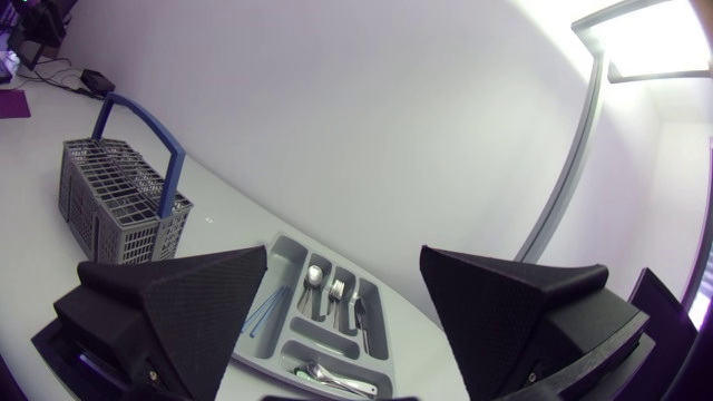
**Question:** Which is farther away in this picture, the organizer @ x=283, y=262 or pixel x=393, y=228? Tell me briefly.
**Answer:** The farther one is pixel x=393, y=228.

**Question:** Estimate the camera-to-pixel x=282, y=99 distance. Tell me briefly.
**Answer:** It's 0.755 m away.

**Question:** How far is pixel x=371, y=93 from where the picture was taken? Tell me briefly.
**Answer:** Approximately 0.746 m.

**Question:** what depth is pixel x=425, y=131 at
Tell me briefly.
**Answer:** The camera is 0.760 m from pixel x=425, y=131.

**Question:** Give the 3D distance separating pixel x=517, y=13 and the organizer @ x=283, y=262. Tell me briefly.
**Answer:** Looks like 1.226 m.

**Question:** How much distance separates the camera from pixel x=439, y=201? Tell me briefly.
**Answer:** Maybe 0.792 m.

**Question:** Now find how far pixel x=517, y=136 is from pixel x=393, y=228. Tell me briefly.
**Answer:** They're about 0.564 m apart.

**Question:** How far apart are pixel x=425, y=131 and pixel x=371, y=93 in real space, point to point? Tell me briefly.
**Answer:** About 0.207 m.

